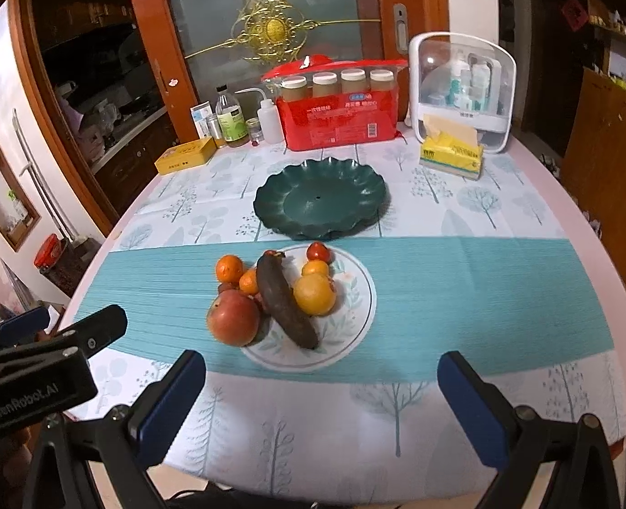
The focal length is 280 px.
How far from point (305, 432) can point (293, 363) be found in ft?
0.284

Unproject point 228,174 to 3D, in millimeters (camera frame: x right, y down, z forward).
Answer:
(-213, -204, 658)

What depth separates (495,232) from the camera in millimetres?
398

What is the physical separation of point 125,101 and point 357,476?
272.2cm

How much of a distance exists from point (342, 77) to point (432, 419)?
65.5cm

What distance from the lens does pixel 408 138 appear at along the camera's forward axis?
25.86 inches

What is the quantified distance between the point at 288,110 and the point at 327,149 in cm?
14.2

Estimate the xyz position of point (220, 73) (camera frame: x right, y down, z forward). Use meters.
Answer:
(-0.294, -0.575, 0.707)

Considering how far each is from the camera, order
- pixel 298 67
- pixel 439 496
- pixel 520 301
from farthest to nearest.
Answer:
pixel 298 67 → pixel 520 301 → pixel 439 496

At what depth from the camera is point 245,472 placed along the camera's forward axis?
22.5 cm

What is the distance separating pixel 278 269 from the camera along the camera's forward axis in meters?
0.353

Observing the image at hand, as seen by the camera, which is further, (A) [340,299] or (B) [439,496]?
(A) [340,299]

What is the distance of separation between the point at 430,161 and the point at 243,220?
1.333 ft

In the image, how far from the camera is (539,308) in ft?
0.955

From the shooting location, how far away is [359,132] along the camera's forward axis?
635mm

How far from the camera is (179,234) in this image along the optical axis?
0.522 m

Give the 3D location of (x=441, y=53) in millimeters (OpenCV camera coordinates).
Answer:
(308, -501, 496)

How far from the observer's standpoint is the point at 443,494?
0.579 feet

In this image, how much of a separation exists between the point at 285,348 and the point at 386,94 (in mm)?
574

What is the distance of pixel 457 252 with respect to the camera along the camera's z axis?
0.383m

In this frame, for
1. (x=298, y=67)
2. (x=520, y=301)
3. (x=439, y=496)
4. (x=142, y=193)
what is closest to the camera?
(x=439, y=496)

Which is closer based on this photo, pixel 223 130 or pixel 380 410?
pixel 380 410

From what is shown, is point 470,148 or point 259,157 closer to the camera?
point 470,148
